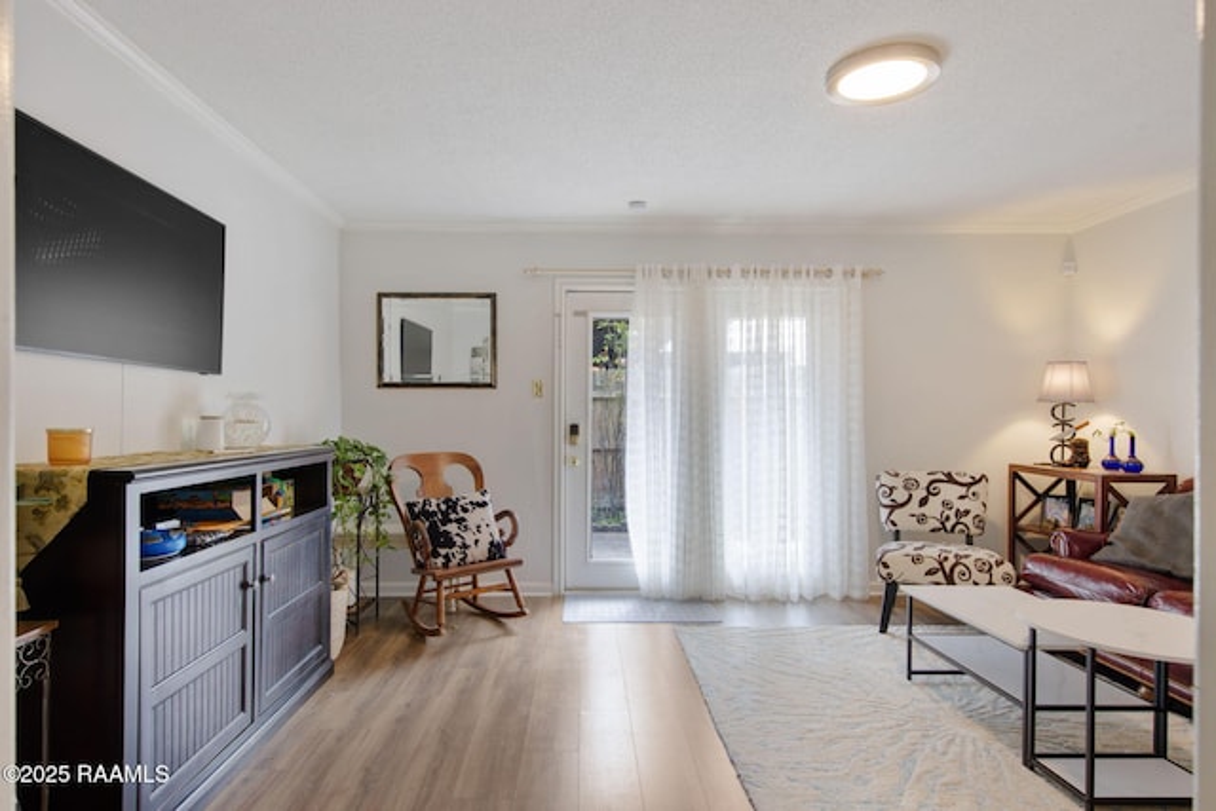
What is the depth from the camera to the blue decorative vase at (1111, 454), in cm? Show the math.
Edge pixels: (1110, 432), (1119, 471)
Physical span across the line of sight ≈ 21.5 cm
Span in pixels = √((1119 − 1110)² + (471 − 432)²) = 40 px
Focal length ≈ 640 px
Distance from the camera = focal length × physical span / span in pixels = 640 × 21.5 / 40 = 344.0 cm
